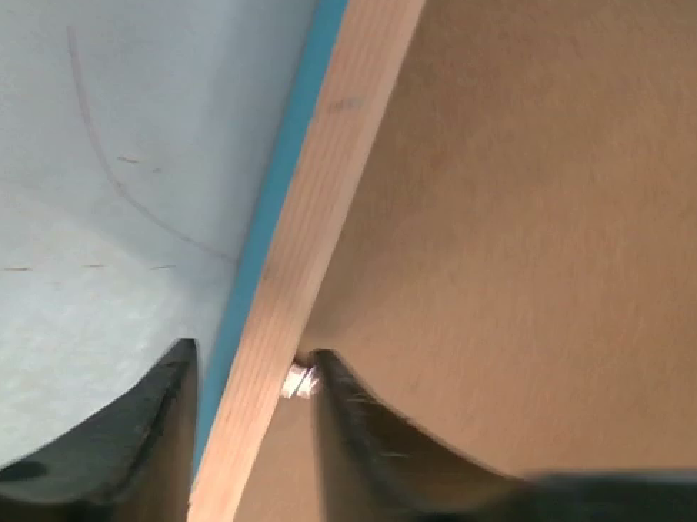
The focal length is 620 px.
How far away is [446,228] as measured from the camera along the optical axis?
0.156 meters

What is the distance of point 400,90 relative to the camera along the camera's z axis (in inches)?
5.49

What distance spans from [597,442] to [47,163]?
18.2 centimetres

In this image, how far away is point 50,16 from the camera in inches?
4.67

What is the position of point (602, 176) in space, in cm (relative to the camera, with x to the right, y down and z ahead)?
(6.1, -2.0, 16.0)

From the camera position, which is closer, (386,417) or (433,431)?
(386,417)

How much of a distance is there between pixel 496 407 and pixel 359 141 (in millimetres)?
96

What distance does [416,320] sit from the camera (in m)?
0.167

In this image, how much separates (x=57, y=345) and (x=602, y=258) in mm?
145

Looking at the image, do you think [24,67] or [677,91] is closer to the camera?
[24,67]

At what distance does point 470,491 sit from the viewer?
0.067m

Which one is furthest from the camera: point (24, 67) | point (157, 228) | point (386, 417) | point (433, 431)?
point (433, 431)

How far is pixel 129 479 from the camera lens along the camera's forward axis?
0.240ft

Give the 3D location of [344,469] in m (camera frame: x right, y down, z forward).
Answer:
(-0.001, 0.036, 0.105)

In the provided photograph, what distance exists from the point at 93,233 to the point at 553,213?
0.372ft

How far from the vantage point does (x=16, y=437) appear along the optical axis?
162 millimetres

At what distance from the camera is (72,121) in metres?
0.129

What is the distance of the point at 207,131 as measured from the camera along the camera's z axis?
138 mm

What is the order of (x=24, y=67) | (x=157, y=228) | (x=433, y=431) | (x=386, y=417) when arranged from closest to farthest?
(x=386, y=417), (x=24, y=67), (x=157, y=228), (x=433, y=431)

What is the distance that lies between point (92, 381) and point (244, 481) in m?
0.052

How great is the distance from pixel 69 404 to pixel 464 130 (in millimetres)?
126

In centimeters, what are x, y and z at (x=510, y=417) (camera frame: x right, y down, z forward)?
(4.8, 4.8, 19.1)
